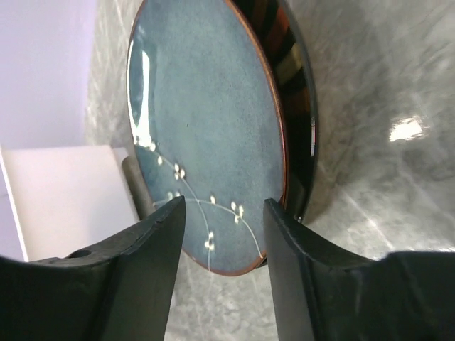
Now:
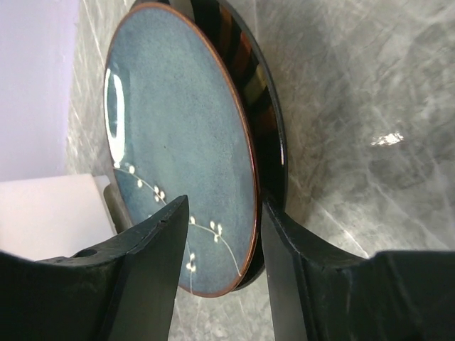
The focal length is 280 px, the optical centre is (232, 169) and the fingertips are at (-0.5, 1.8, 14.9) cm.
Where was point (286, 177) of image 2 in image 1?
[315, 164]
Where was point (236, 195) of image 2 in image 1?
[261, 178]
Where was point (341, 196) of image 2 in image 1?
[368, 184]
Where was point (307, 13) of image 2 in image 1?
out of view
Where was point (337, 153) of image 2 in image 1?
[368, 139]
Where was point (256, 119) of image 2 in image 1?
[288, 101]
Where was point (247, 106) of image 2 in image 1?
[279, 88]
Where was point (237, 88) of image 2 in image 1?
[272, 69]
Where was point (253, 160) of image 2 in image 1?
[284, 145]
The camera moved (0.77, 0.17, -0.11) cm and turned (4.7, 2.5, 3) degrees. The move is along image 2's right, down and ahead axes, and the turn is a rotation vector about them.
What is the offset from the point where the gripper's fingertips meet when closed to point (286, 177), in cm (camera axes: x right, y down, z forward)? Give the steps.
Match in image 1: (315, 164)
Lens distortion: small
With the camera's turn undone = (315, 164) rotated by (-4.7, -2.5, -3) degrees = (302, 183)
Disparity in x = 302 - 286 = 16 px
Pixels from centre = 302 - 232 = 70 px
Depth = (focal length · move right - pixels from centre · move ahead) / disparity = (280 · 0.77 - 70 · (-0.11)) / 16 = (215.6 - (-7.7)) / 16 = 223.3 / 16 = 14.0 cm
Right of the camera = (x - centre x) · depth / focal length = (286 - 232) · 14.0 / 280 = 2.7 cm
Down from the camera = (y - centre y) · depth / focal length = (177 - 169) · 14.0 / 280 = 0.4 cm
Offset = (right, down, depth) - fingertips = (2.7, 0.4, 14.0) - (-0.5, 1.8, 14.9) = (3.2, -1.4, -0.9) cm
Is that point where the fingertips would close? maybe
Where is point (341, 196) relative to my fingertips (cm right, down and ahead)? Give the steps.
Match in image 1: (368, 184)
Lens distortion: small
With the camera's turn undone = (368, 184) rotated by (-4.7, -2.5, -3) degrees = (355, 200)
Disparity in x = 355 - 341 = 14 px
Pixels from centre = 355 - 232 = 123 px
Depth = (focal length · move right - pixels from centre · move ahead) / disparity = (280 · 0.77 - 123 · (-0.11)) / 14 = (215.6 - (-13.53)) / 14 = 229.13 / 14 = 16.4 cm
Right of the camera = (x - centre x) · depth / focal length = (341 - 232) · 16.4 / 280 = 6.4 cm
Down from the camera = (y - centre y) · depth / focal length = (196 - 169) · 16.4 / 280 = 1.6 cm
Offset = (right, down, depth) - fingertips = (6.4, 1.6, 16.4) - (-0.5, 1.8, 14.9) = (6.9, -0.2, 1.5) cm
Is that point where the fingertips would close? no
